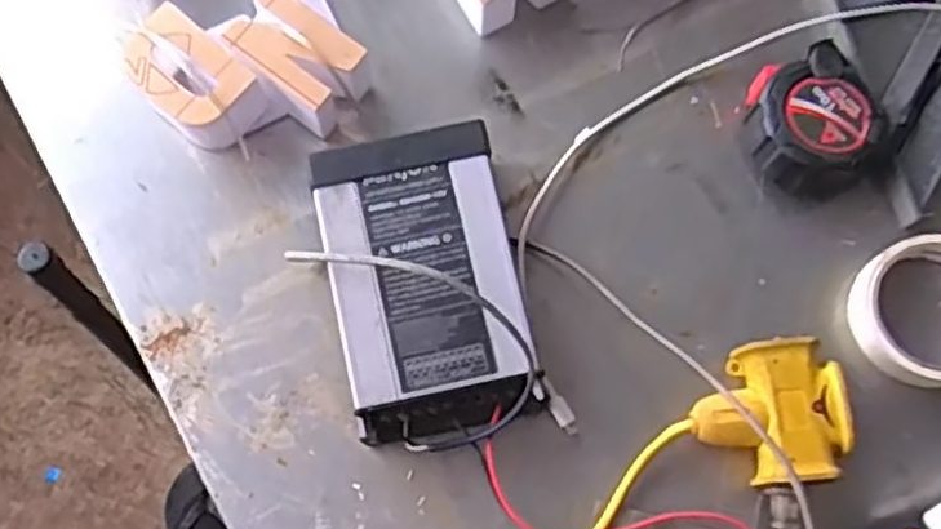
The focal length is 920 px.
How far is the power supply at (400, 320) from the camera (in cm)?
56.0
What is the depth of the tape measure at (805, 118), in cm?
58.4
